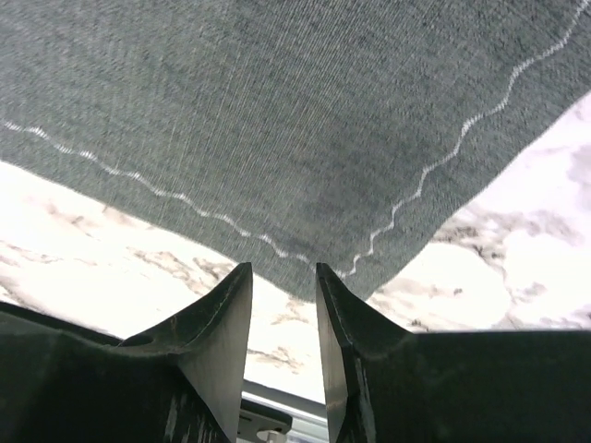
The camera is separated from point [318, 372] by 272 mm.
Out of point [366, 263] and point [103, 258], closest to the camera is point [366, 263].
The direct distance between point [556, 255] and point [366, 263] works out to 88 mm.
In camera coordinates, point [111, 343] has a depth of 293 mm.
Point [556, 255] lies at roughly 167 mm from the camera.
